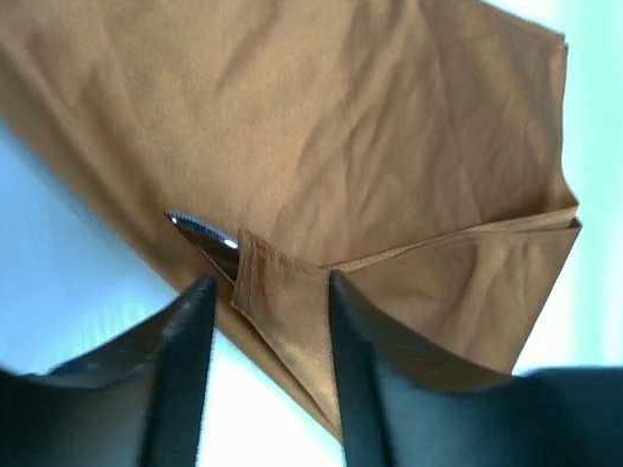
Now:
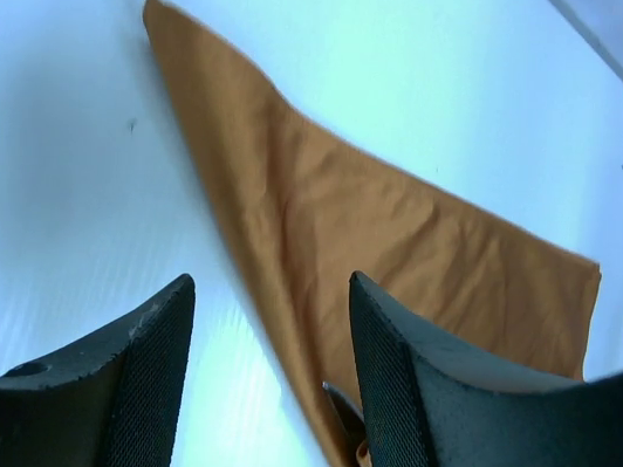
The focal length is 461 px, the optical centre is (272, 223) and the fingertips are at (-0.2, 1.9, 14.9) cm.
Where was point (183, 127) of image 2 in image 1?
out of view
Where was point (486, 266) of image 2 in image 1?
[407, 33]
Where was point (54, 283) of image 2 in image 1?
out of view
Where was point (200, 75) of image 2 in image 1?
out of view
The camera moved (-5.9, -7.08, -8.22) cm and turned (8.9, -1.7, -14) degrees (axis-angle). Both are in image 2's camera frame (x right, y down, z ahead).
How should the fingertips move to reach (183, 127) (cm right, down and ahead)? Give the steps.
Match in image 1: out of view, so can't triangulate
Depth ≈ 18.7 cm
Right of the camera = (x - centre x) · depth / focal length = (183 - 272) · 18.7 / 461 = -3.6 cm
Down from the camera = (y - centre y) · depth / focal length = (127 - 223) · 18.7 / 461 = -3.9 cm
Offset = (right, down, depth) - fingertips = (-3.6, -3.9, 18.7) - (-0.2, 1.9, 14.9) = (-3.4, -5.8, 3.8) cm
Between the fingers? no
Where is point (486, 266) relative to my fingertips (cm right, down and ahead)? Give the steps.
Match in image 1: (407, 33)
Lens distortion: small
Corrected for the turn = (407, 33) rotated by (-8.9, 1.7, 14) degrees = (448, 148)
Shift in y = 148 - 266 = -118 px
Pixels from centre = 148 - 223 = -75 px
Depth = (focal length · move down - pixels from centre · move ahead) / shift = (461 · (-7.08) - (-75) · (-8.22)) / (-118) = (-3263.88 - 616.5) / (-118) = -3880.38 / (-118) = 32.9 cm
Right of the camera = (x - centre x) · depth / focal length = (486 - 272) · 32.9 / 461 = 15.3 cm
Down from the camera = (y - centre y) · depth / focal length = (266 - 223) · 32.9 / 461 = 3.1 cm
Offset = (right, down, depth) - fingertips = (15.3, 3.1, 32.9) - (-0.2, 1.9, 14.9) = (15.5, 1.2, 18.0) cm
Between the fingers? no
